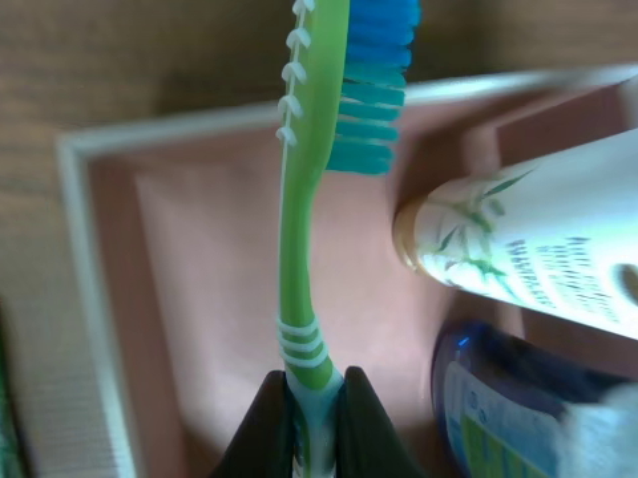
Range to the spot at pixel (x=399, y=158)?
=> ~22.4 cm
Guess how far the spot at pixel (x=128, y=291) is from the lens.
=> ~19.8 cm
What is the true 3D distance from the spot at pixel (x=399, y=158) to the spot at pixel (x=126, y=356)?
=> ~16.5 cm
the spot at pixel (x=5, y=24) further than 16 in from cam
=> no
